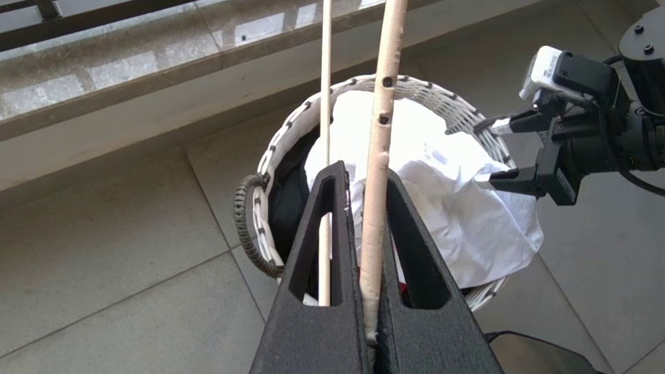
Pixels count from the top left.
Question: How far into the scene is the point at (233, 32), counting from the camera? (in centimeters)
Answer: 70.6

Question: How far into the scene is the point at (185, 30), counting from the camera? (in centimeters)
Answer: 68.6

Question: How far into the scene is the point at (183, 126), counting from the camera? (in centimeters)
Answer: 85.1

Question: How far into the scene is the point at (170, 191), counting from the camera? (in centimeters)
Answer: 87.5

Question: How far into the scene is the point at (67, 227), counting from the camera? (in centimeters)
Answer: 80.7

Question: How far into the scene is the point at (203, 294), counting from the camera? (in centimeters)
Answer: 82.8

